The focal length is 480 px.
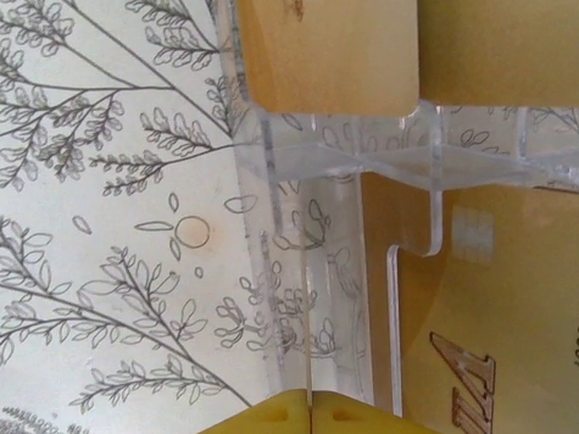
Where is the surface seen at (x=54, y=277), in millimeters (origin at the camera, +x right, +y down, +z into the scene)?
(-62, 16, 126)

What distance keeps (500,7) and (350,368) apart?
0.108m

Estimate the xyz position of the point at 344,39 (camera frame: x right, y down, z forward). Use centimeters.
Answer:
(1.0, -3.2, 8.7)

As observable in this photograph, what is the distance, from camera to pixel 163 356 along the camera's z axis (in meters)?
0.138

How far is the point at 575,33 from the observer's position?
0.066 metres

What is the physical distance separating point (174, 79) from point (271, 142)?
0.091 ft

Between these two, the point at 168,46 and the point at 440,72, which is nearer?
the point at 440,72

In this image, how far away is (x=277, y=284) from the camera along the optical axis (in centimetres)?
13.6

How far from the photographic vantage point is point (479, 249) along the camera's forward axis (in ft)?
0.283

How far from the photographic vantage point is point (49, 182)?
0.119m

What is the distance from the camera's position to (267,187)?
12.7 cm

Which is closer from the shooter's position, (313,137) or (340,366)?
(313,137)

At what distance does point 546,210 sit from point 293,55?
0.187 feet

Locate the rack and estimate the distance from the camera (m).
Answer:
(290, 251), 0.134 m

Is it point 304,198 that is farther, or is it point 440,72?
point 304,198

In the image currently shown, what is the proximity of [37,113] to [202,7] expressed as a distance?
0.152 ft

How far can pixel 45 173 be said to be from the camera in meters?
0.119

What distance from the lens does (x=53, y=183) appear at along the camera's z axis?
0.392 feet
